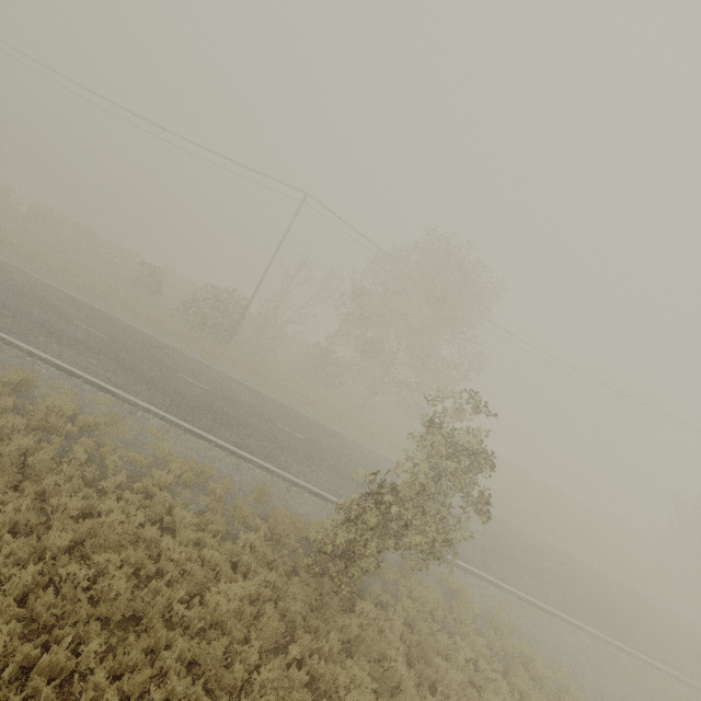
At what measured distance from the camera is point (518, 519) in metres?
22.6

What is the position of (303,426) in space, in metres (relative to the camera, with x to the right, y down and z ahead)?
(-2.38, 3.89, 17.92)

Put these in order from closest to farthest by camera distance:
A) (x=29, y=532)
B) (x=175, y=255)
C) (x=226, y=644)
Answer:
(x=226, y=644) < (x=29, y=532) < (x=175, y=255)

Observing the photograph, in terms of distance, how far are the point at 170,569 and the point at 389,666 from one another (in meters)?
5.50

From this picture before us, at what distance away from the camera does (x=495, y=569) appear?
14.5 m

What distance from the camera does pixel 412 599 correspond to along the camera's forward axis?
1034 centimetres

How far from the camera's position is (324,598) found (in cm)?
827

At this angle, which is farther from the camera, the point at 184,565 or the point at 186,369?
the point at 186,369

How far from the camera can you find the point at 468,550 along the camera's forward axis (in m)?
14.7

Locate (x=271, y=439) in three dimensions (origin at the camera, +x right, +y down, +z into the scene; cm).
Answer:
(-334, 375, 1473)

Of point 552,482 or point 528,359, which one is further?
point 528,359

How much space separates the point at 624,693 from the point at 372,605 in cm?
1019

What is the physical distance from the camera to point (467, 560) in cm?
1398

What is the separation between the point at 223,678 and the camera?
5934mm

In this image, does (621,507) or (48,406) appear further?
(621,507)

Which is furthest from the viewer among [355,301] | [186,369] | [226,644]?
[355,301]

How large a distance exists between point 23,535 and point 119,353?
9.52m

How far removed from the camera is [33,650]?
5270mm

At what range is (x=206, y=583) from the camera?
24.0 feet
